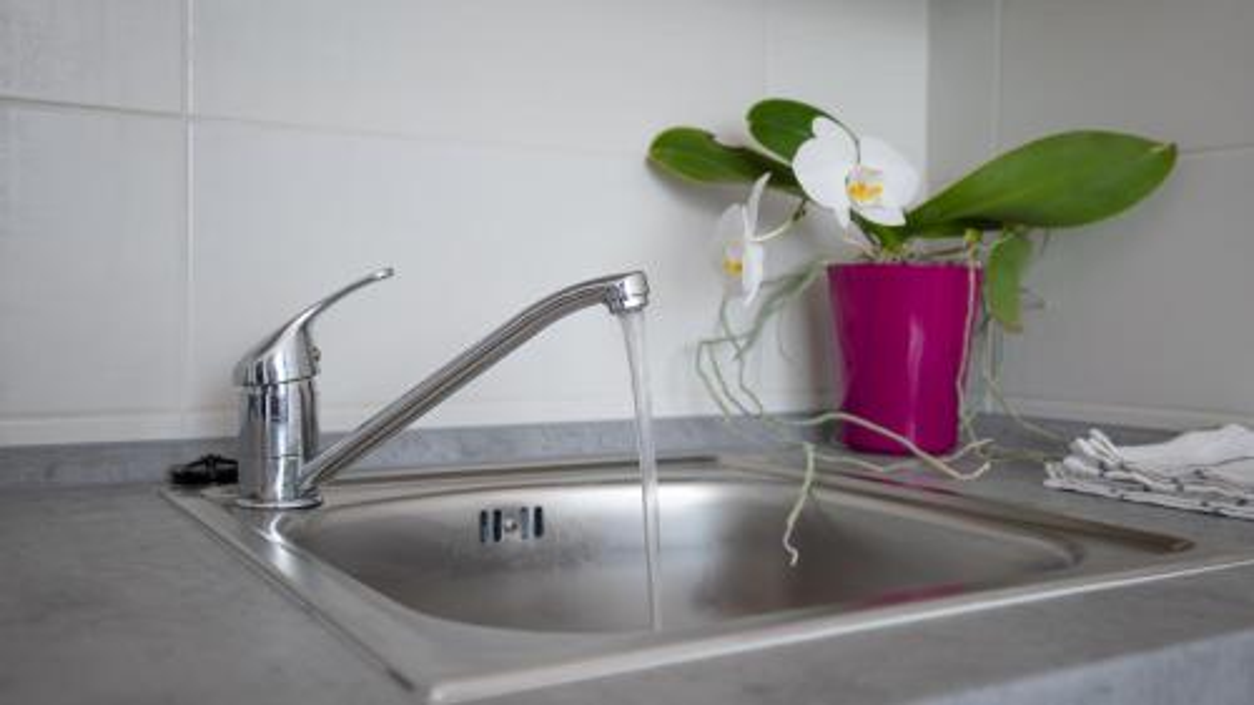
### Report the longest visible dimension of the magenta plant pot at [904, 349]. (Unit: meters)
0.14 m

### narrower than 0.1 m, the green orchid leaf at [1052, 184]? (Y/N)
Y

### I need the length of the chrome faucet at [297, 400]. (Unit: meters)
0.26 m

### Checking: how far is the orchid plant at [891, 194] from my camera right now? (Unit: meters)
1.21 m

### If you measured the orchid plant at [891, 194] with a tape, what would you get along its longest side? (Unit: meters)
0.35 m

